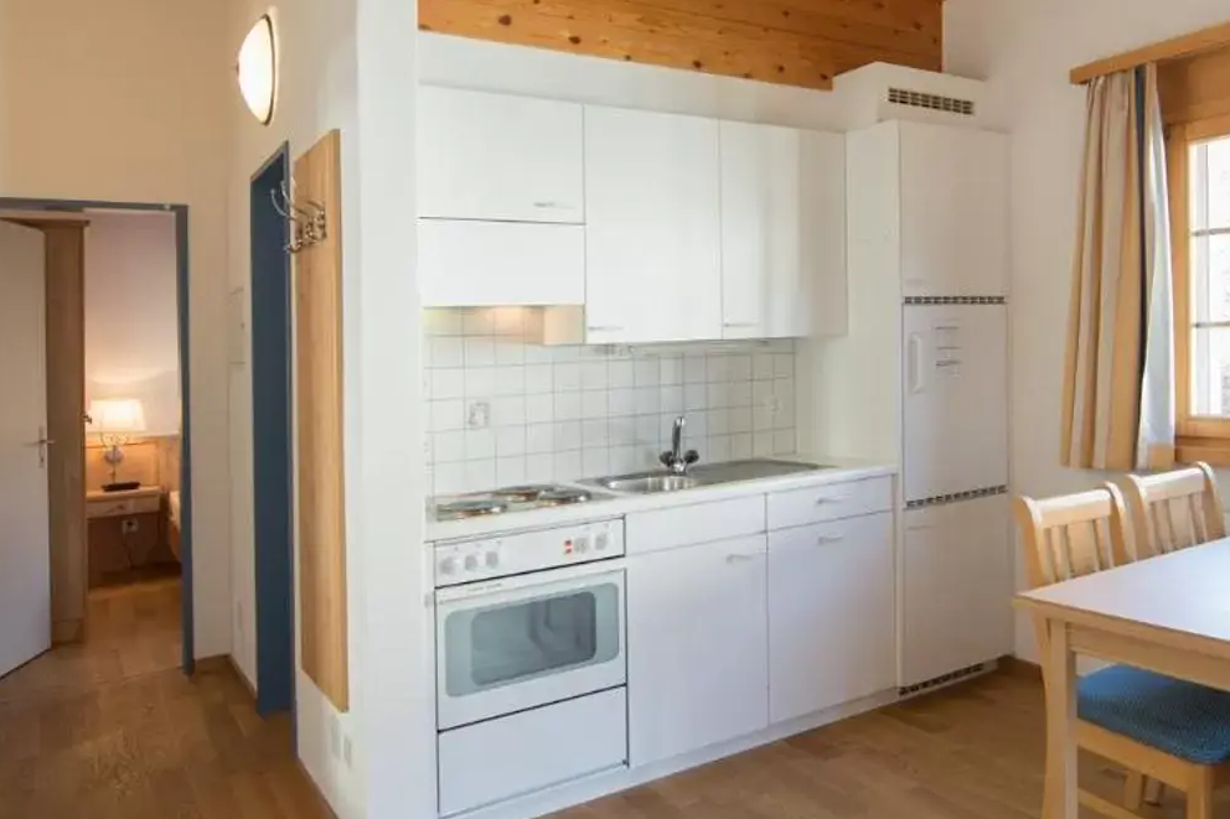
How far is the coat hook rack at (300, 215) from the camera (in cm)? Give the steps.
Opposite edges: (291, 184), (308, 249)
Physical span: about 20.4 cm
Span in pixels = sqrt((308 - 291)^2 + (249 - 184)^2) = 67 px
Focal length: about 1040 px
Distance = focal length * physical span / span in pixels = 1040 * 20.4 / 67 = 316.7 cm
